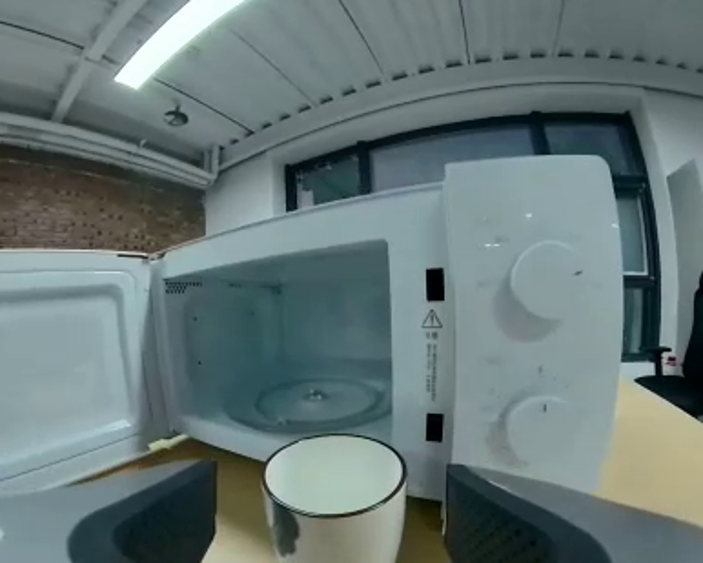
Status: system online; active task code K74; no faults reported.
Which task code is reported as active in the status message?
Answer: The active task code is K74.
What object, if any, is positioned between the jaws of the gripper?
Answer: A white cup with a dark rim
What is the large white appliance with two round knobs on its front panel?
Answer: A microwave oven
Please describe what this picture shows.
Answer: The picture shows a gripper at a white cup in front of an open, empty white microwave on a tan surface, in a room with a brick wall and dark-framed windows.
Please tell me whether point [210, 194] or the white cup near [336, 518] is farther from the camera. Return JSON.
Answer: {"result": "point [210, 194]"}
